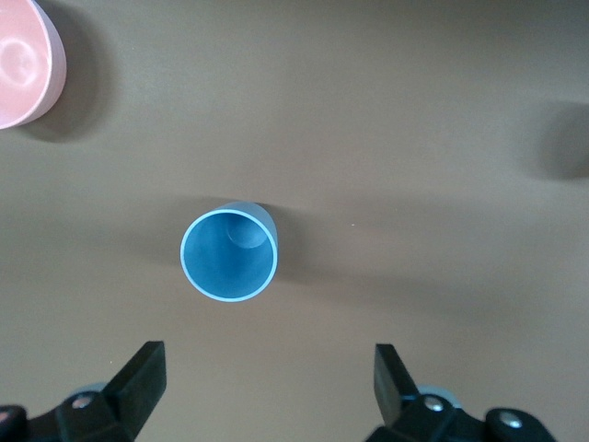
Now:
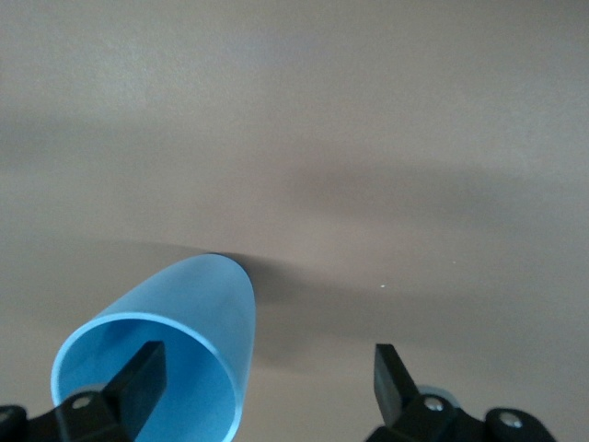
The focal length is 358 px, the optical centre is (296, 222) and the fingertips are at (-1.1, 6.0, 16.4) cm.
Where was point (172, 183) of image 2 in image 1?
[223, 157]
